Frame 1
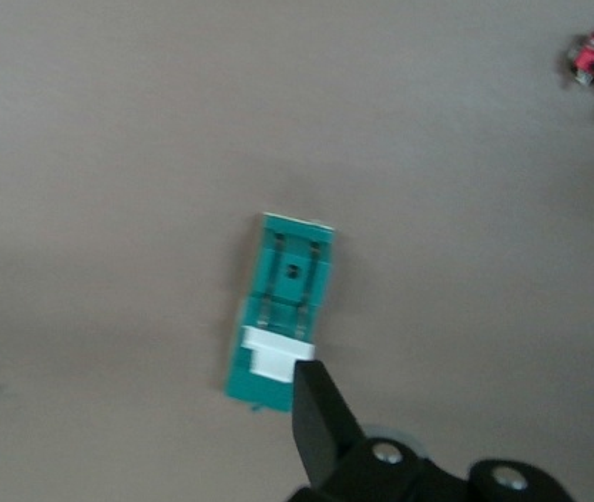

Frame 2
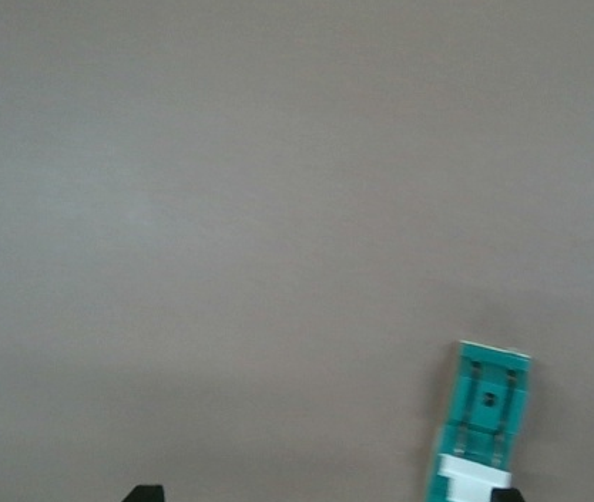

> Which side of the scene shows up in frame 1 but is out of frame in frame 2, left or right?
right
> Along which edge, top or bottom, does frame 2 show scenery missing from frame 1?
top
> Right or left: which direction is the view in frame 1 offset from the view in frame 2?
right
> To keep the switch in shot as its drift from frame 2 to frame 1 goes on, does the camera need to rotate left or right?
left
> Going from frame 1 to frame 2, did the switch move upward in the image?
no
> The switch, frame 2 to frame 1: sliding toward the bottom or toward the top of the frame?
toward the top
